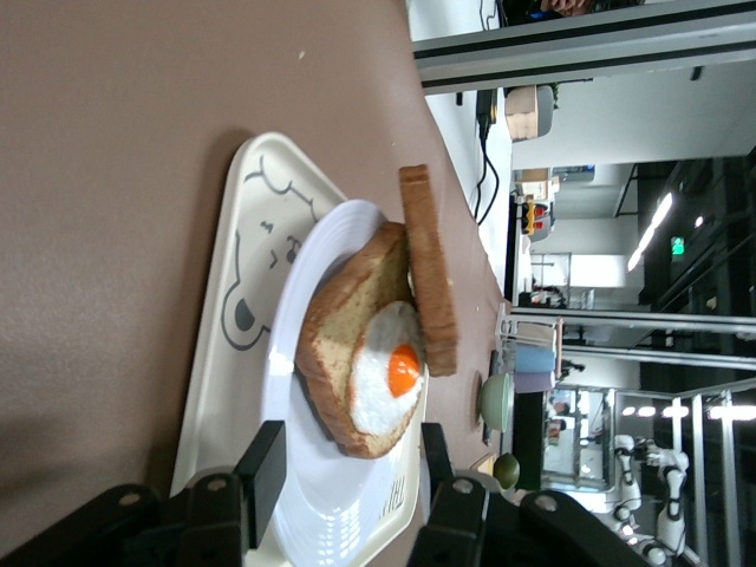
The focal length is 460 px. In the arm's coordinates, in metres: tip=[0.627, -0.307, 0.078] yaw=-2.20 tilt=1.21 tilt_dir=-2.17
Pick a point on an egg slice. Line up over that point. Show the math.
Egg slice: at (386, 360)
Where the gripper would land: (186, 436)
Offset right in the image ≈ 0.128 m
Offset up in the image ≈ 0.008 m
Image right, in the arm's axes = (cos(yaw), sin(yaw)) = (cos(-2.20), sin(-2.20)) = (-0.589, -0.808)
Image up, in the arm's axes = (-sin(yaw), cos(yaw)) = (0.808, -0.589)
Move = offset right × image right + offset up × image up = 0.128 × (-0.589, -0.808) + 0.008 × (0.808, -0.589) = (-0.069, -0.108) m
Goal = tip + move = (0.627, -0.307) + (-0.069, -0.108) = (0.558, -0.415) m
Distance to move = √((-0.069)² + (-0.108)²) = 0.128 m
Already lined up (within 0.02 m)? 0.128 ≥ 0.02, so no
